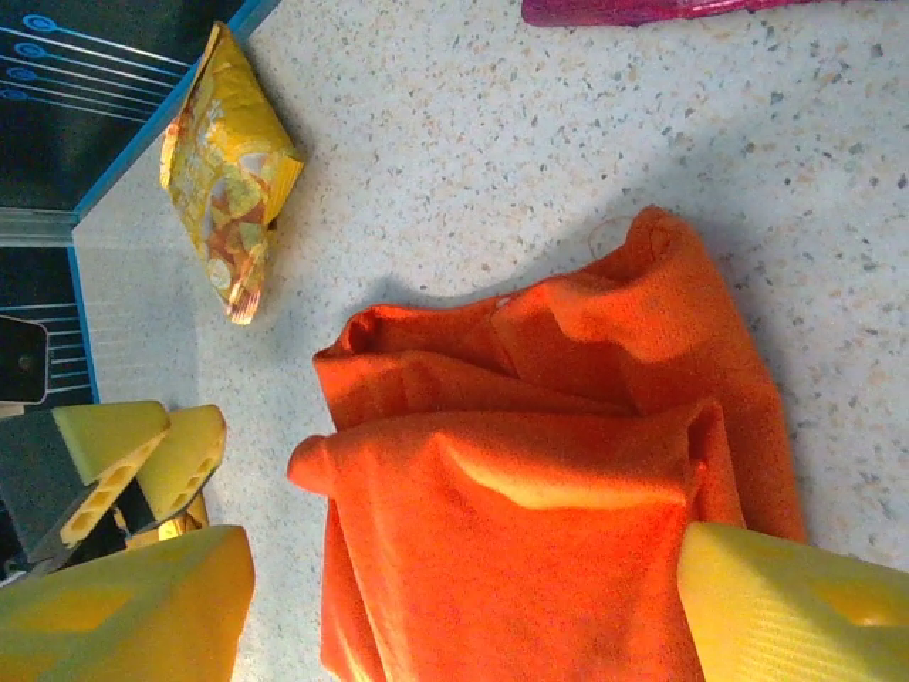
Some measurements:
Figure out if the end effector must move up or down in its own image frame to point at the yellow snack packet.
(A) down
(B) up
-> B
teleop check: sideways distance from claw to the yellow snack packet?
(A) 5.3 inches to the left
(B) 5.3 inches to the right
-> A
Give me the range from the camera to the yellow snack packet.
(A) 24.3 inches
(B) 45.7 inches
(C) 12.9 inches
-> C
